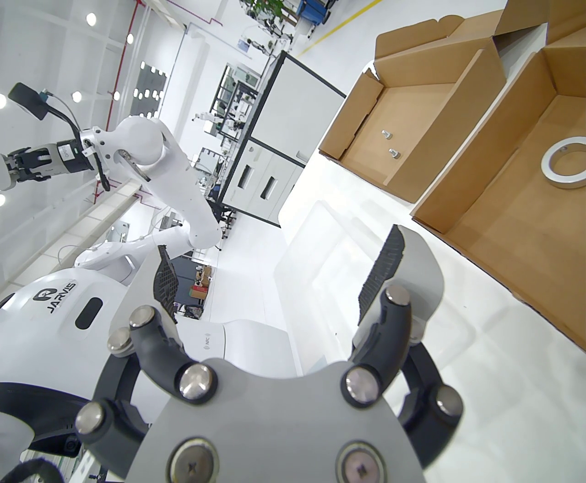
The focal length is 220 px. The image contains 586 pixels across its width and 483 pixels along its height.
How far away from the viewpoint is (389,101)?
0.49m

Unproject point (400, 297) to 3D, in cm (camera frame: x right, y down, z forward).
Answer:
(4.2, 2.2, 7.5)

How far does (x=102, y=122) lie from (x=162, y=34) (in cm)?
243.1

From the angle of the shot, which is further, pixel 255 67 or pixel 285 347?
pixel 255 67

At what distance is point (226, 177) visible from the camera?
1.12 meters

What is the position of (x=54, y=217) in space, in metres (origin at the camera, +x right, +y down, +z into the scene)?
(-4.791, -0.373, 4.517)

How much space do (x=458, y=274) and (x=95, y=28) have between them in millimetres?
6216

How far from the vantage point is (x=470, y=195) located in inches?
10.06

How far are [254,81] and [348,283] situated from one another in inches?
239.84

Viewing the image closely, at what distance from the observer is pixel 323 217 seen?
1.435ft

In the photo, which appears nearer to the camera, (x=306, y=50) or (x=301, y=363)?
(x=301, y=363)

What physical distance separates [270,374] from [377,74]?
72.2 centimetres

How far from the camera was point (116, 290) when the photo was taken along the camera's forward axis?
0.45m

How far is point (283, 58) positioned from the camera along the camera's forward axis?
2.849 ft

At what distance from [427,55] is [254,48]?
606.4 cm

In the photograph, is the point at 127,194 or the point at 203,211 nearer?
the point at 203,211

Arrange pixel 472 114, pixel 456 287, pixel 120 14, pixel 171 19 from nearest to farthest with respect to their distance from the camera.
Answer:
pixel 456 287, pixel 472 114, pixel 120 14, pixel 171 19

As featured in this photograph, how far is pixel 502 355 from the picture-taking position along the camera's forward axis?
0.19 m

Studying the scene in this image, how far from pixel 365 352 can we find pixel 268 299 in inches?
96.19

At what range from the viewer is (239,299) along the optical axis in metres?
3.21

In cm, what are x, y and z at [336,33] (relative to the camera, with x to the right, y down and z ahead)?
(82.9, -295.8, 304.5)

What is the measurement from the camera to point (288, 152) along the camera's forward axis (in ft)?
3.60

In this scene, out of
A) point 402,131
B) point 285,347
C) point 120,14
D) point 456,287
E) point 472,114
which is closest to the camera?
point 456,287
